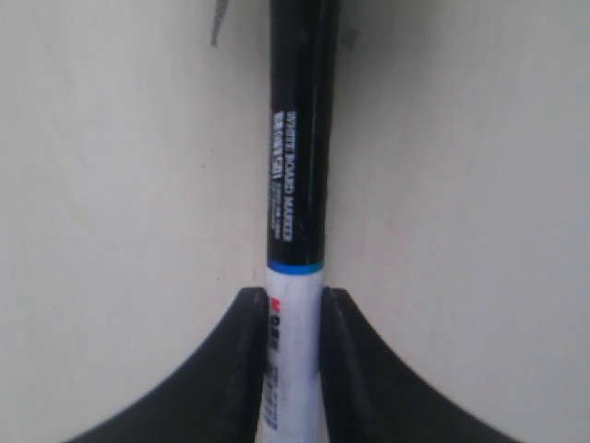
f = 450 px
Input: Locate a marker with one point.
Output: (298, 166)
